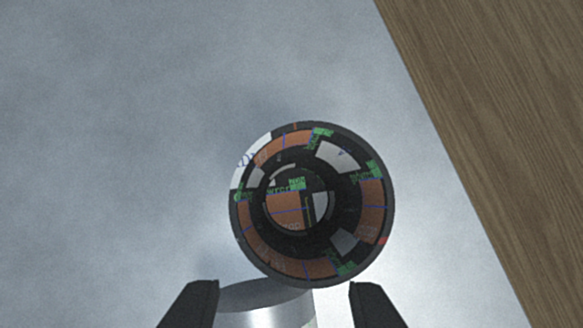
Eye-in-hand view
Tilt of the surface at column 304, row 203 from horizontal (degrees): 0
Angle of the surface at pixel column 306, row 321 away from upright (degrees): 37
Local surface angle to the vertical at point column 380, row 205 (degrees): 6
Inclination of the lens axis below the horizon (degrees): 84
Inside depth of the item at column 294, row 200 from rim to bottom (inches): 4
